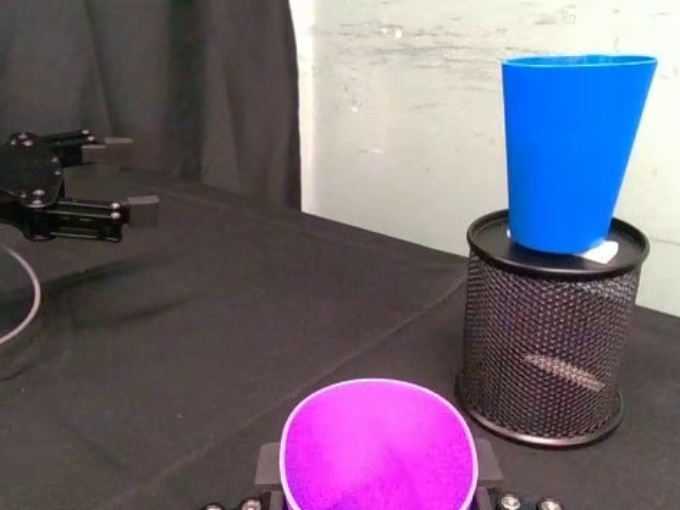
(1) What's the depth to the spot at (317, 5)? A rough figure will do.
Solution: about 93 centimeters
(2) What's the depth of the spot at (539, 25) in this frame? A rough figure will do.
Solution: about 71 centimeters
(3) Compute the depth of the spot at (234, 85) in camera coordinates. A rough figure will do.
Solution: about 92 centimeters
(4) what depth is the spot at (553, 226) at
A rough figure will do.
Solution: about 25 centimeters
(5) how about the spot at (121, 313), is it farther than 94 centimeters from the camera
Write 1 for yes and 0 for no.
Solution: 0
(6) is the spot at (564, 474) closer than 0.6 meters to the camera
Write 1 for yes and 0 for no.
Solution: 1
